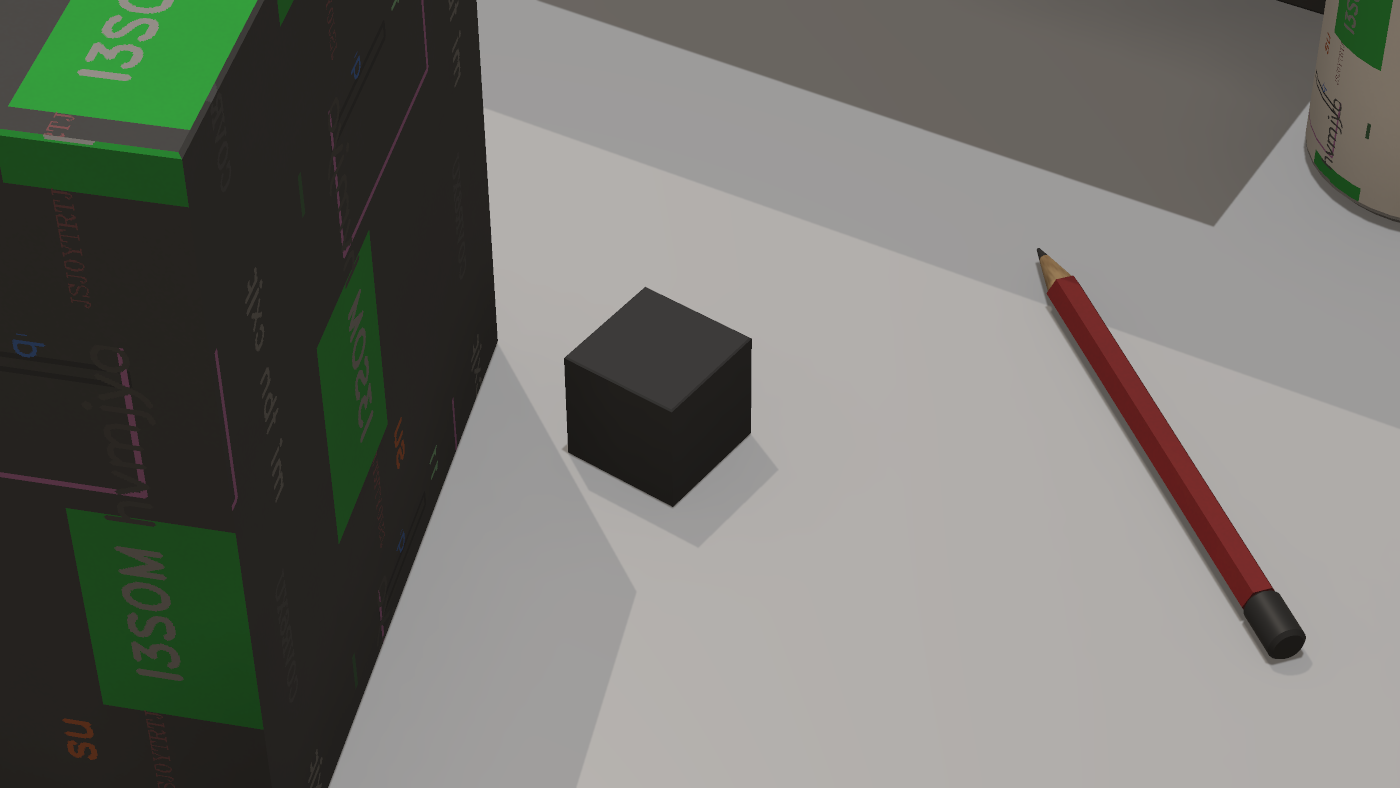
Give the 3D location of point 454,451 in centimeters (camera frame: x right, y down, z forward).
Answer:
(-5.9, 1.4, 78.4)

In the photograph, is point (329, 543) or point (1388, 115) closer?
point (329, 543)

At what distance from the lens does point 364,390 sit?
693 mm

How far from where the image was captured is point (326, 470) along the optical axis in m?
0.672

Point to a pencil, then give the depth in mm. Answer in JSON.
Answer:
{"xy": [1174, 466], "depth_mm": 770}

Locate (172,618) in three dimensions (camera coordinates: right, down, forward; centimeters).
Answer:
(-10.2, 4.3, 63.5)

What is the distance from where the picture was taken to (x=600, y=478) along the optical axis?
2.559ft

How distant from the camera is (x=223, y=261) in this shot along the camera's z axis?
1.916ft

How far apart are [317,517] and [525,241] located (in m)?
0.188

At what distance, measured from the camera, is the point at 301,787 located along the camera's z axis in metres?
0.687

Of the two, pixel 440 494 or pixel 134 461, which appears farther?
pixel 440 494

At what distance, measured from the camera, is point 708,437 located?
0.773 metres

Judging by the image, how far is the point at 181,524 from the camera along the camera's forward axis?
61.6cm

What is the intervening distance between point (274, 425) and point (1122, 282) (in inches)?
10.94

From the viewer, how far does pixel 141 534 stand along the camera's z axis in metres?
0.620

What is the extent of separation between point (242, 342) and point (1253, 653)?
25.8 centimetres

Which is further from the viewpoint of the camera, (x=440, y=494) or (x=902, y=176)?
(x=902, y=176)

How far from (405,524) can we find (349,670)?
0.149 feet
